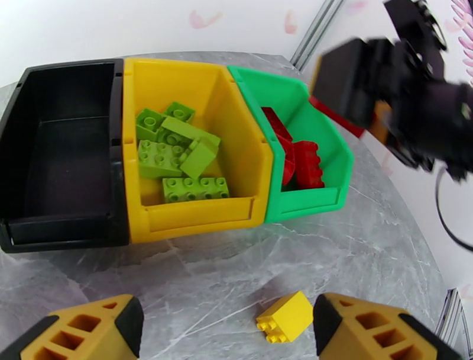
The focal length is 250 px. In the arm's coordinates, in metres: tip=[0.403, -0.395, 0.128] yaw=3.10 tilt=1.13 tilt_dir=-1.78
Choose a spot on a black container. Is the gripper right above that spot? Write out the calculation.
Black container: at (59, 228)
Where the gripper would land: (183, 322)
Gap right in the picture ≈ -0.108 m
Gap up in the picture ≈ 0.049 m
Picture right, in the arm's axes = (cos(yaw), sin(yaw)) = (cos(3.10), sin(3.10)) = (-0.999, 0.042)
Picture up, in the arm's axes = (-sin(yaw), cos(yaw)) = (-0.042, -0.999)
Move = gap right × picture right + gap up × picture up = -0.108 × (-0.999, 0.042) + 0.049 × (-0.042, -0.999) = (0.106, -0.053) m
Goal = tip + move = (0.403, -0.395) + (0.106, -0.053) = (0.509, -0.448) m
Length of the move = √(0.106² + (-0.053)²) = 0.119 m
Lined up (within 0.02 m)? 0.119 ≥ 0.02, so no
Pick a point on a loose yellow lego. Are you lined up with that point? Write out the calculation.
Loose yellow lego: at (284, 317)
Where the gripper would land: (183, 322)
Gap right in the picture ≈ 0.079 m
Gap up in the picture ≈ 0.004 m
Picture right, in the arm's axes = (cos(yaw), sin(yaw)) = (cos(3.10), sin(3.10)) = (-0.999, 0.042)
Picture up, in the arm's axes = (-sin(yaw), cos(yaw)) = (-0.042, -0.999)
Move = gap right × picture right + gap up × picture up = 0.079 × (-0.999, 0.042) + 0.004 × (-0.042, -0.999) = (-0.079, -0.001) m
Goal = tip + move = (0.403, -0.395) + (-0.079, -0.001) = (0.324, -0.396) m
Length of the move = √((-0.079)² + (-0.001)²) = 0.079 m
Lined up (within 0.02 m)? 0.079 ≥ 0.02, so no
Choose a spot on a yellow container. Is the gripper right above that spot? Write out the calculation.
Yellow container: at (195, 219)
Where the gripper would land: (183, 322)
Gap right in the picture ≈ -0.002 m
Gap up in the picture ≈ 0.080 m
Picture right, in the arm's axes = (cos(yaw), sin(yaw)) = (cos(3.10), sin(3.10)) = (-0.999, 0.042)
Picture up, in the arm's axes = (-sin(yaw), cos(yaw)) = (-0.042, -0.999)
Move = gap right × picture right + gap up × picture up = -0.002 × (-0.999, 0.042) + 0.080 × (-0.042, -0.999) = (-0.001, -0.080) m
Goal = tip + move = (0.403, -0.395) + (-0.001, -0.080) = (0.402, -0.475) m
Length of the move = √((-0.001)² + (-0.080)²) = 0.080 m
Lined up (within 0.02 m)? 0.080 ≥ 0.02, so no
